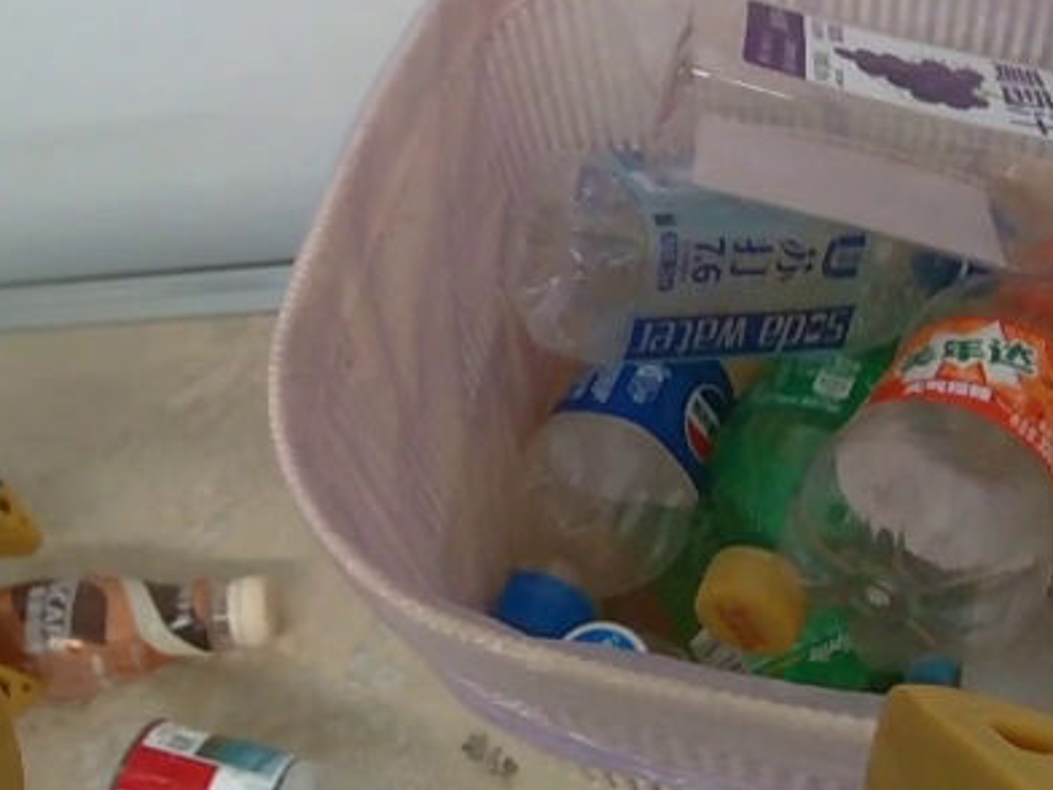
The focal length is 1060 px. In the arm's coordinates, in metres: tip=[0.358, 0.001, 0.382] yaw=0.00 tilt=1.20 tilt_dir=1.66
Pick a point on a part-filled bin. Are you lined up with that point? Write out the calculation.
Part-filled bin: pixel (388, 415)
Spot straight below the gripper: below the image
Offset right in the image: about -0.039 m
Offset up in the image: about 0.129 m
Image right, in the arm's axes = (cos(yaw), sin(yaw)) = (cos(0.00), sin(0.00)) = (1.000, 0.000)
Image up, in the arm's axes = (-sin(yaw), cos(yaw)) = (0.000, 1.000)
Move = offset right * image right + offset up * image up = -0.039 * (1.000, 0.000) + 0.129 * (0.000, 1.000) = (-0.039, 0.129) m
Goal = tip + move = (0.358, 0.001) + (-0.039, 0.129) = (0.319, 0.130) m
Distance to move = sqrt((-0.039)^2 + 0.129^2) = 0.135 m
Lined up (within 0.02 m)? 0.135 >= 0.02, so no
